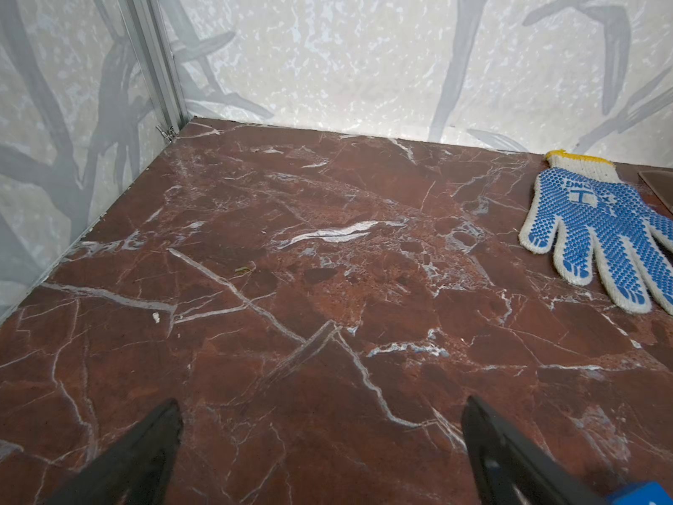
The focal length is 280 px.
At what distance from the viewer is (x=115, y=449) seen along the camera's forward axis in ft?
0.218

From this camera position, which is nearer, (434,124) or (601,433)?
(601,433)

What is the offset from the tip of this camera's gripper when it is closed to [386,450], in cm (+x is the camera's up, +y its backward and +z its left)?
(-5.1, -6.3, -3.3)

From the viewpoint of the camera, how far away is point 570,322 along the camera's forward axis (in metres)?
0.224

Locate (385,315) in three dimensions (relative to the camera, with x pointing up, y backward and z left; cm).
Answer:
(-4.3, -21.2, -3.5)

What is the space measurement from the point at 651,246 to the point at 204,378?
39.8 cm

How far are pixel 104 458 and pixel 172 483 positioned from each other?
100 millimetres

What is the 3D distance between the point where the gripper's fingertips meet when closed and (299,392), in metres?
0.084

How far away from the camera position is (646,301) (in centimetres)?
23.7

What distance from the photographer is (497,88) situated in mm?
384

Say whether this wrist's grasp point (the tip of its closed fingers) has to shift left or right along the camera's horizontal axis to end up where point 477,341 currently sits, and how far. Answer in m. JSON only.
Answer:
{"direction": "right", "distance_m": 0.105}

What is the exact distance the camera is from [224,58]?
37.5cm

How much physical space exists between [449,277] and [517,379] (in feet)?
0.264

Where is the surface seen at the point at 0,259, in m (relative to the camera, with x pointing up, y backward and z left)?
(-0.006, -0.225, 0.290)

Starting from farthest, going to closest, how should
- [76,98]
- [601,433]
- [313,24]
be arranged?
[313,24] > [76,98] > [601,433]

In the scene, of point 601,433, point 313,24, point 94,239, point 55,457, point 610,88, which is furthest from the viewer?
point 610,88

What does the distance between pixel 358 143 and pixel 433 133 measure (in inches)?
5.09

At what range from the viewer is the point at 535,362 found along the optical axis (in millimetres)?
200

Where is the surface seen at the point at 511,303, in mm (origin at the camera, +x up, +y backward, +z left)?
(-37, -231, -136)

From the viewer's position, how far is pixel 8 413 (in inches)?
5.77

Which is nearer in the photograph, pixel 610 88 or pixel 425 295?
pixel 425 295

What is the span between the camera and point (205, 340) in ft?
0.610

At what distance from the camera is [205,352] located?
0.180 metres

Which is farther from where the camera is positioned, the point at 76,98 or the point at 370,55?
the point at 370,55

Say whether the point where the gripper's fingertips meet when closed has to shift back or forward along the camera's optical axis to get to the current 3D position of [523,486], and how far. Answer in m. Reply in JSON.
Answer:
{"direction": "back", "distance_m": 0.024}

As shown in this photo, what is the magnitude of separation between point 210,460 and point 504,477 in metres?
0.137

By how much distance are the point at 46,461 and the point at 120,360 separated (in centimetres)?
5.2
